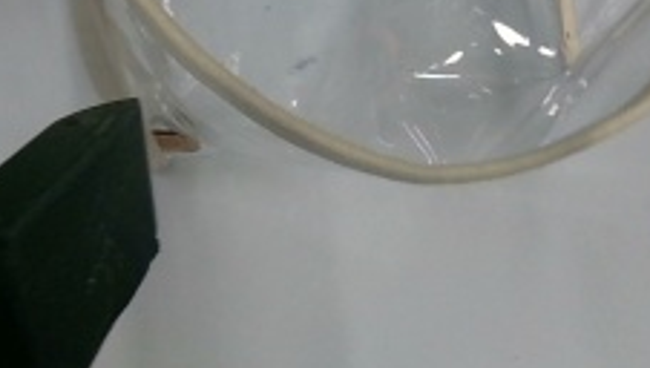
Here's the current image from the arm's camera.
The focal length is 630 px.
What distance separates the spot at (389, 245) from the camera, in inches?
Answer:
12.8 inches
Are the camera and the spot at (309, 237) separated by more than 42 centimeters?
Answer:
nope
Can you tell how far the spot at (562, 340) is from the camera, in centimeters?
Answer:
32.1 centimeters
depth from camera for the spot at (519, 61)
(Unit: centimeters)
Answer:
33.2 centimeters
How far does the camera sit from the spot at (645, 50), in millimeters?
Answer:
334 millimeters
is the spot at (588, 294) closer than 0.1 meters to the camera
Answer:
nope
